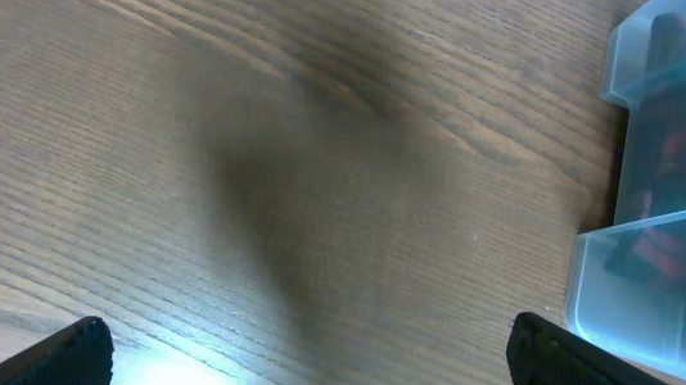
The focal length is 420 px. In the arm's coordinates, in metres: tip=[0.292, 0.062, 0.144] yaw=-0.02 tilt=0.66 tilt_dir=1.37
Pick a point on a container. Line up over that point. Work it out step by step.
Container: pixel (639, 280)
Going straight down, the gripper lands at: (262, 296)
Offset right in the picture ≈ 0.213 m
Offset up in the picture ≈ 0.010 m
Picture right, in the arm's axes = (cos(yaw), sin(yaw)) = (cos(-0.02), sin(-0.02)) = (1.000, -0.020)
Picture up, in the arm's axes = (-sin(yaw), cos(yaw)) = (0.020, 1.000)
Move = offset right × picture right + offset up × picture up = 0.213 × (1.000, -0.020) + 0.010 × (0.020, 1.000) = (0.213, 0.006) m
Goal = tip + move = (0.292, 0.062) + (0.213, 0.006) = (0.505, 0.068) m
Length of the move = √(0.213² + 0.006²) = 0.213 m
Lined up already (within 0.02 m)? 0.213 ≥ 0.02, so no
